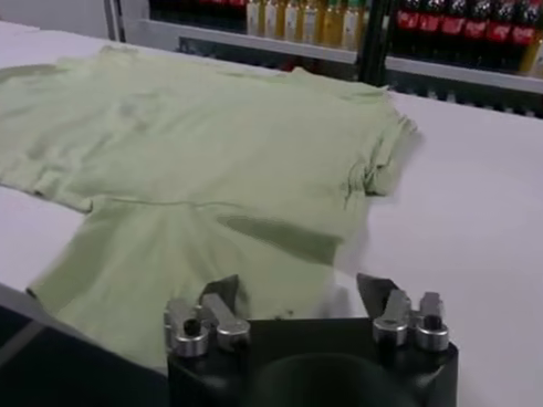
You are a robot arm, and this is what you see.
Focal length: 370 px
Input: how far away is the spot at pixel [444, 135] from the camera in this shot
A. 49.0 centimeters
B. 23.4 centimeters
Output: A. 49.0 centimeters
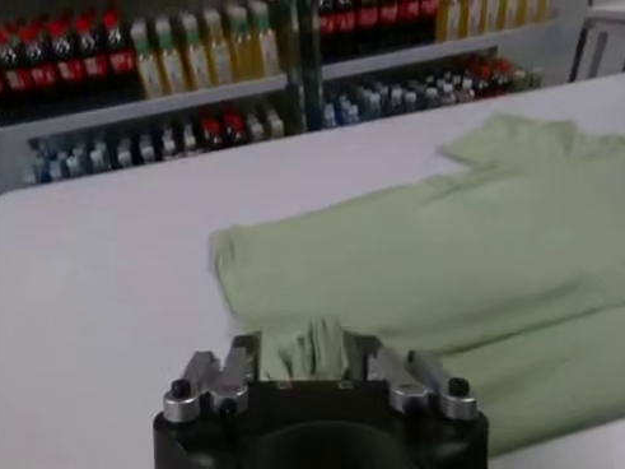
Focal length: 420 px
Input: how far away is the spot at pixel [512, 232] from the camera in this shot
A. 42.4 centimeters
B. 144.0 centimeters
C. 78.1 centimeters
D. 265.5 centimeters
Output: A. 42.4 centimeters
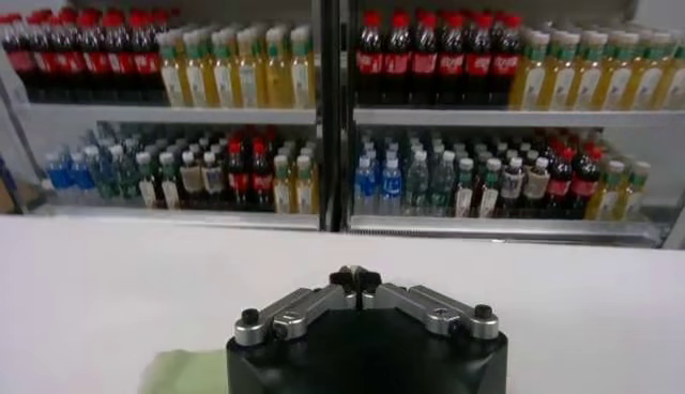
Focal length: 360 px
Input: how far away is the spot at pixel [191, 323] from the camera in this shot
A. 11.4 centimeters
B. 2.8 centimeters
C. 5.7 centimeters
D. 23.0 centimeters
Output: D. 23.0 centimeters
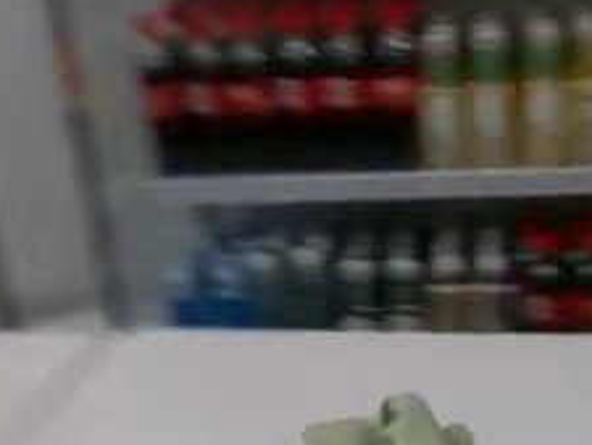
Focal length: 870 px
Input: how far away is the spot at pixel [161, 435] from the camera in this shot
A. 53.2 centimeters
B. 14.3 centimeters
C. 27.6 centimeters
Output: A. 53.2 centimeters
